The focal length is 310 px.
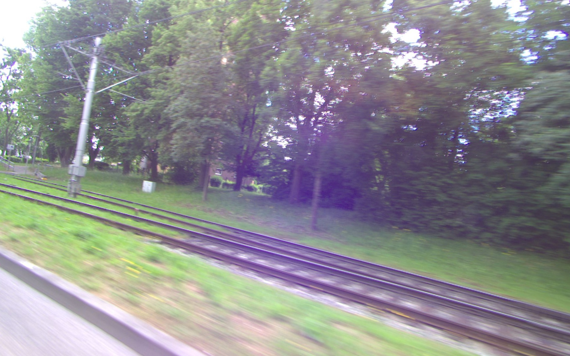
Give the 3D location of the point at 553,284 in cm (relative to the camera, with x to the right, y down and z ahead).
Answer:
(816, 312, 926)

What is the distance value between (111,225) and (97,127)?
22209mm

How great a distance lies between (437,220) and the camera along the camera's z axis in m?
14.6

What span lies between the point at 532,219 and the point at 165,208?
681 inches

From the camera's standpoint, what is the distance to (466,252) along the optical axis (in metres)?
12.6

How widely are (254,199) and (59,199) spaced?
12218mm

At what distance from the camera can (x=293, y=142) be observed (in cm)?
1431

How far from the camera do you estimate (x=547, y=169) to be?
12311mm

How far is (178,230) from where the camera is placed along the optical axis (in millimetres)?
10466

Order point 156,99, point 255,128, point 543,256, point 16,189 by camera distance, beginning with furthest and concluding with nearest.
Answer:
point 255,128 → point 156,99 → point 16,189 → point 543,256

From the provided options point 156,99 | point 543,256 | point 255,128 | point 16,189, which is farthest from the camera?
point 255,128

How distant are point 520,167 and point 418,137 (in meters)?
4.29

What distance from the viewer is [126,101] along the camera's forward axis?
28.0m

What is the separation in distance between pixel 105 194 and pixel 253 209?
10.8 meters

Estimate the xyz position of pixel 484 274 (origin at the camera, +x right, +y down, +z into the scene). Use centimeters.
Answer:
(662, 309, 1014)

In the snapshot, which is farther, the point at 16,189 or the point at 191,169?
the point at 191,169

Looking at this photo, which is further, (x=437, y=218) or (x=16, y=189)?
(x=16, y=189)

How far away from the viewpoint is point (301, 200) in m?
23.6

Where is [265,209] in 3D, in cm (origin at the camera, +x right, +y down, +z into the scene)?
(-121, 188, 1920)

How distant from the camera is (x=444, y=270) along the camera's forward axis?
9915mm

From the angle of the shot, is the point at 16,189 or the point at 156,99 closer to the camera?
the point at 16,189

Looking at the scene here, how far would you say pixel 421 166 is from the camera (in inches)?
620

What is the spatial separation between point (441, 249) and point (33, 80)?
42.2m
